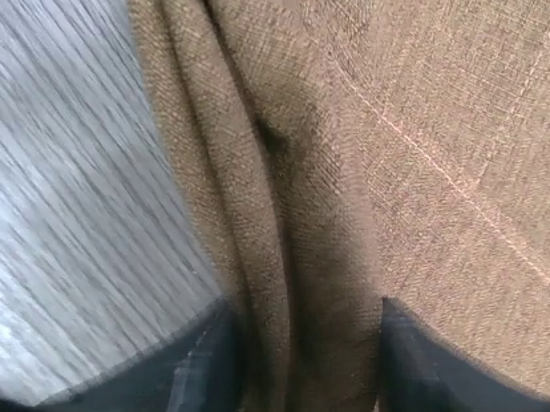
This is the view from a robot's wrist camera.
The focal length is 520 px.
What's the depth to the point at (508, 398)?
[A] 47 millimeters
[B] 20 millimeters
[C] 71 millimeters
[D] 31 millimeters
[C]
Report the depth value at the point at (106, 91).
[A] 84 millimeters
[B] 145 millimeters
[B]
Tell me the distance between the camera and the point at (283, 215).
[A] 136 millimeters
[B] 83 millimeters
[C] 222 millimeters
[A]
